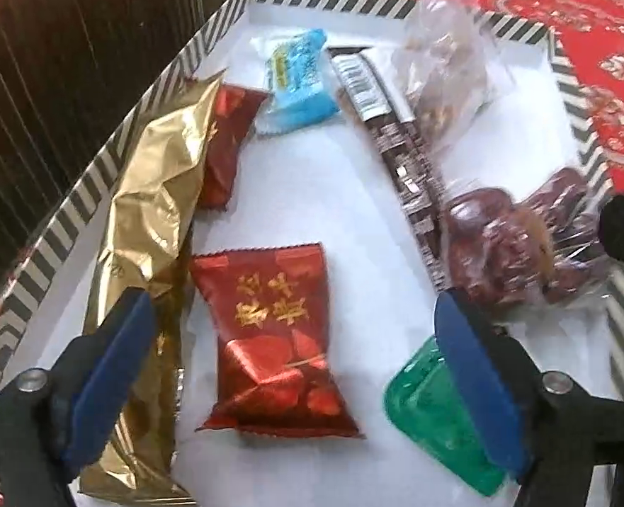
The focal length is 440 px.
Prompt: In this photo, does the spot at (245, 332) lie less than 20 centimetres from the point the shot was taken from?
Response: Yep.

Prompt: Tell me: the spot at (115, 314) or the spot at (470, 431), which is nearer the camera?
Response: The spot at (115, 314).

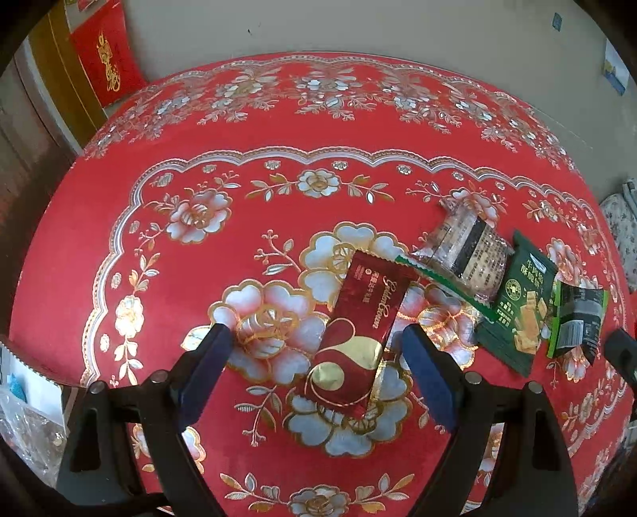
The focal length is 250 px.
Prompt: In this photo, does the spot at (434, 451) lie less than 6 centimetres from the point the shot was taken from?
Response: Nope.

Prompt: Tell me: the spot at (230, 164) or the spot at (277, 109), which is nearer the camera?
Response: The spot at (230, 164).

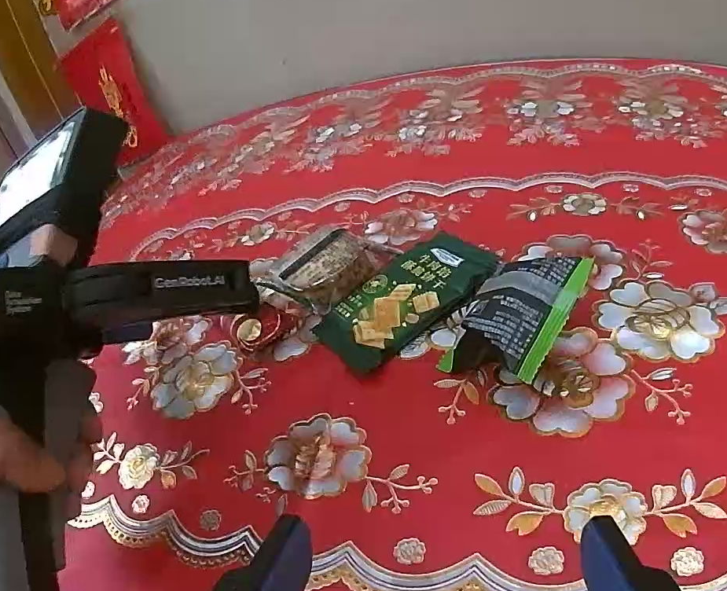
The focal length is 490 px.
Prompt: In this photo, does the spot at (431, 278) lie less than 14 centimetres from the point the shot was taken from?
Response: Nope.

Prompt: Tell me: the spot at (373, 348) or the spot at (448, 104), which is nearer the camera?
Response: The spot at (373, 348).

